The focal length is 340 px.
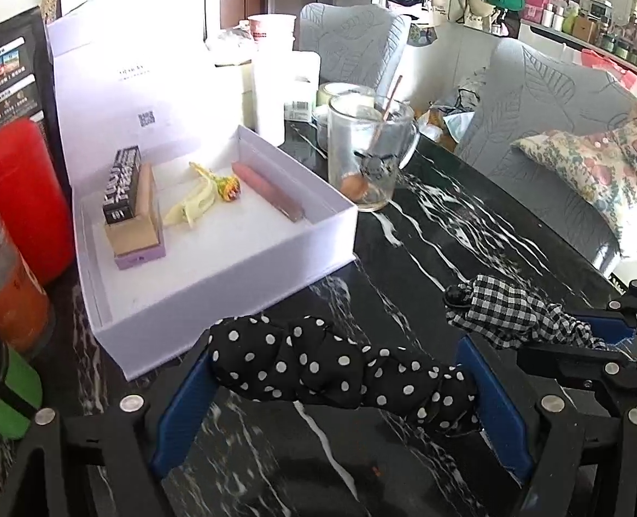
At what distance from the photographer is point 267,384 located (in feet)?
0.312

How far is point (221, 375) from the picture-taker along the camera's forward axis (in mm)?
96

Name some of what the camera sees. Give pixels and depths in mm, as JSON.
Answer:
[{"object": "pink stick", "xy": [269, 198], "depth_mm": 355}, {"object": "dark marble worktop", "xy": [450, 256], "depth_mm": 312}, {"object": "small stacked carton", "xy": [133, 212], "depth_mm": 249}, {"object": "white box", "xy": [231, 277], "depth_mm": 223}, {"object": "dotted scrunchie", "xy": [340, 368], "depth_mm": 92}, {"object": "checked scrunchie", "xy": [510, 310], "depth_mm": 129}]

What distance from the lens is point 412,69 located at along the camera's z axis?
1.890 m

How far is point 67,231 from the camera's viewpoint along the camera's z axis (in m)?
0.272

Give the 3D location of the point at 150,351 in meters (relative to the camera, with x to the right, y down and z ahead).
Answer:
(-0.121, 0.067, 0.212)

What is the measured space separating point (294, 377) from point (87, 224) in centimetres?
33.4

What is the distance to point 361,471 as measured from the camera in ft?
0.577

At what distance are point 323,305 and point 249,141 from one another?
0.227 meters

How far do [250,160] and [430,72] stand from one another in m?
2.109

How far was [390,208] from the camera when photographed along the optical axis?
1.197 ft

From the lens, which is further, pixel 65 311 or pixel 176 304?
pixel 65 311

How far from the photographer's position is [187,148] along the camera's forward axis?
0.362 metres

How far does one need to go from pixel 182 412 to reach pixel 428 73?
7.906 ft

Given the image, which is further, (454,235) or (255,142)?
(255,142)

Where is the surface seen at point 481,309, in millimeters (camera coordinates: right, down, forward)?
(69, 23, 131)

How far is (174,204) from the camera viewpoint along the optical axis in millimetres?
353

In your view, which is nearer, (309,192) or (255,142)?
(309,192)
